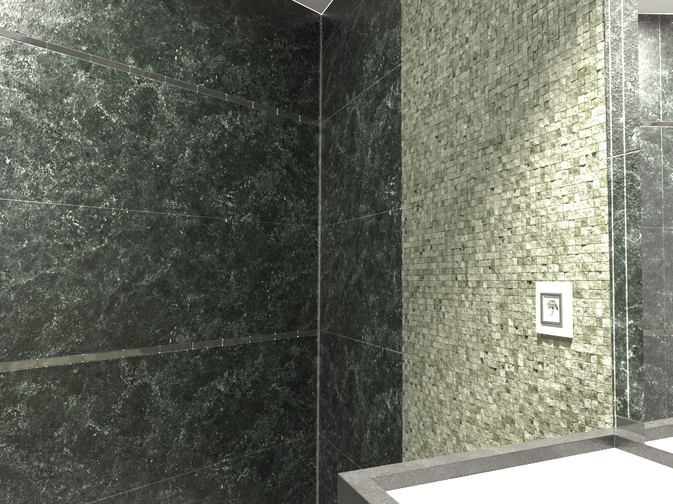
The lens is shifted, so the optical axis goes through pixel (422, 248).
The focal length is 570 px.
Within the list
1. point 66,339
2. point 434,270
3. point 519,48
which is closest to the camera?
point 519,48

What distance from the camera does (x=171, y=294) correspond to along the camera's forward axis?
7.88ft

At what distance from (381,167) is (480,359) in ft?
3.32

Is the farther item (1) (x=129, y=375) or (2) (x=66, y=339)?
(1) (x=129, y=375)

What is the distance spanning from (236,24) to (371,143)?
91cm

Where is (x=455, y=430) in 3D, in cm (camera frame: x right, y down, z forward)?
(10, 57, 180)

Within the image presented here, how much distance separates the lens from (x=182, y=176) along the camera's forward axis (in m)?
2.46

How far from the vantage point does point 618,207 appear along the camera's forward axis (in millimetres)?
1228

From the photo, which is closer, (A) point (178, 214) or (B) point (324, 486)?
(A) point (178, 214)

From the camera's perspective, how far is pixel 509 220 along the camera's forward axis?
157 cm

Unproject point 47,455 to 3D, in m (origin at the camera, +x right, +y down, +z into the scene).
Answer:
(-1.32, 0.73, 2.02)

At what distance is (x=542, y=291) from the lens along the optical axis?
4.66 feet

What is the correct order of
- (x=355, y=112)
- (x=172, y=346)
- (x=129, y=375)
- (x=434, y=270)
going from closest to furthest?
(x=434, y=270) → (x=129, y=375) → (x=172, y=346) → (x=355, y=112)

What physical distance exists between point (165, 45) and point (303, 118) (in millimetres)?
786

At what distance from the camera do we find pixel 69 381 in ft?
6.82

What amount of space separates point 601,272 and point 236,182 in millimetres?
1928

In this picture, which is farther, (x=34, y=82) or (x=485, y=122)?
(x=34, y=82)

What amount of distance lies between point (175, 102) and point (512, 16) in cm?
156

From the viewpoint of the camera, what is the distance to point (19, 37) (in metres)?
1.98

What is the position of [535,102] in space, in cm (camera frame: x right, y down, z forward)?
(29, -37, 147)

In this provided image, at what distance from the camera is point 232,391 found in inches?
104

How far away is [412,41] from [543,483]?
5.36 ft

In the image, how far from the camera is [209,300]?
2.55 m
